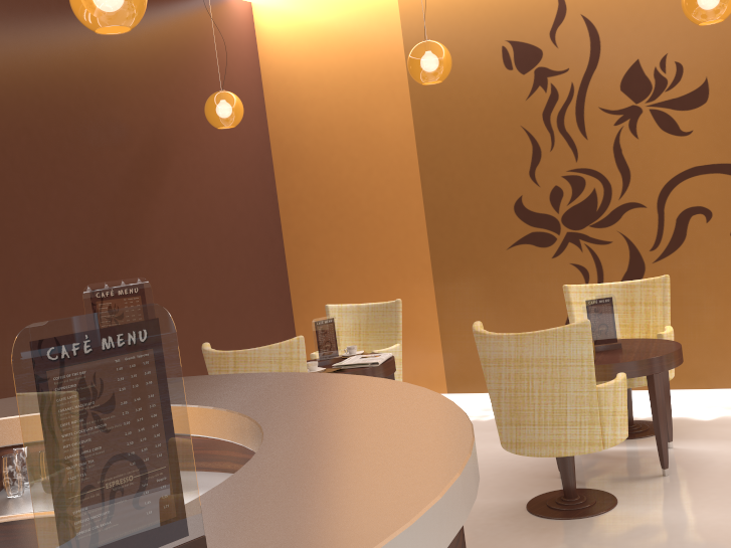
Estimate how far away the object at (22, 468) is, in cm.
319.6
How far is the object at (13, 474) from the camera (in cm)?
308.3
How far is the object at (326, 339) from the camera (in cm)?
625.6
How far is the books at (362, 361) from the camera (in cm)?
609.4
